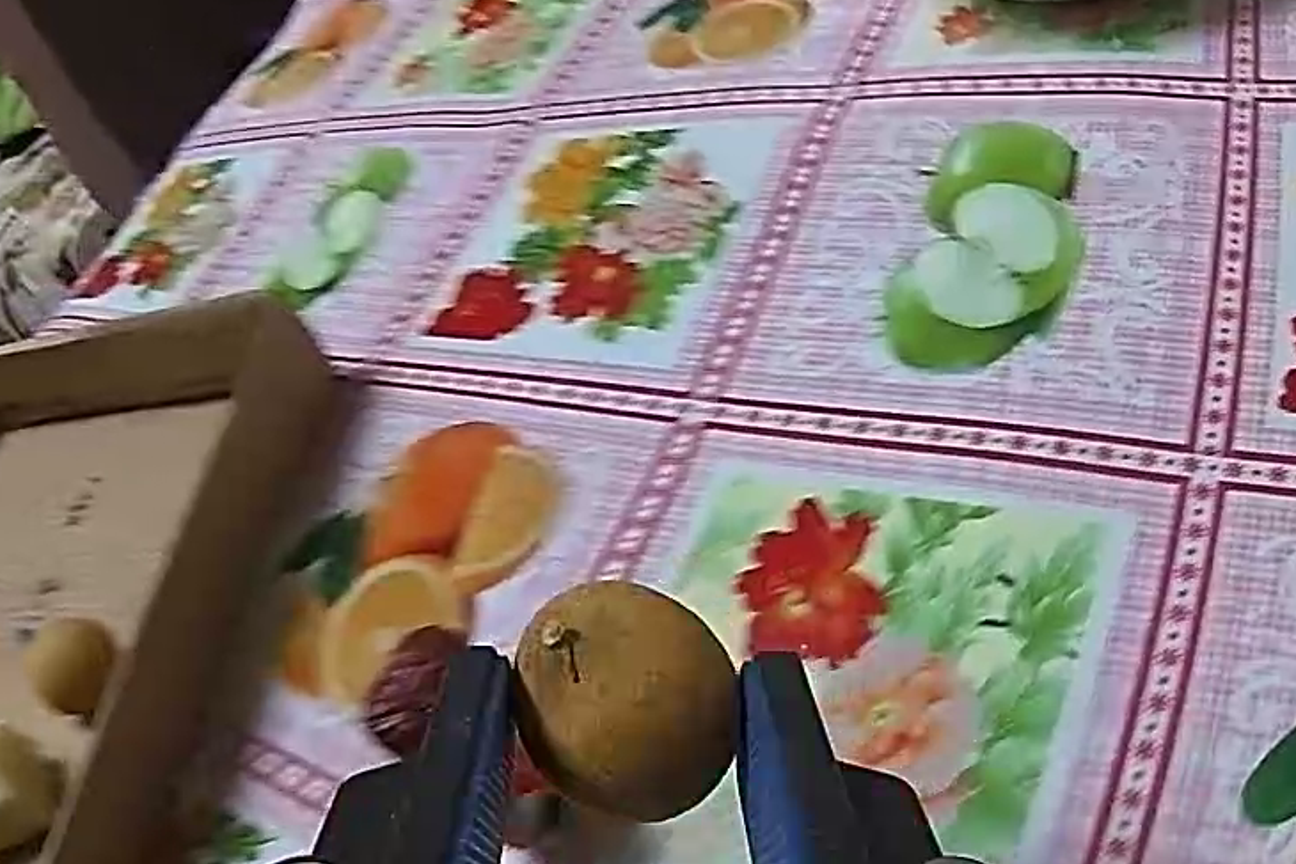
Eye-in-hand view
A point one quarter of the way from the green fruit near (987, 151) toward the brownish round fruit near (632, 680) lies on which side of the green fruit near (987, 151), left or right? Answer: Left.
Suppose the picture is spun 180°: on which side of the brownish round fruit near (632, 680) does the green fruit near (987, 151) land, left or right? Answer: Left.
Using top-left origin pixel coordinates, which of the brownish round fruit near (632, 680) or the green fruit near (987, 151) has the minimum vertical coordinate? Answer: The green fruit.
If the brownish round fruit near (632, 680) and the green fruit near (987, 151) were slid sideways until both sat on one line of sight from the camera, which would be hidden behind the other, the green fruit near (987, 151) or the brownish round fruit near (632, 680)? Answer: The green fruit.
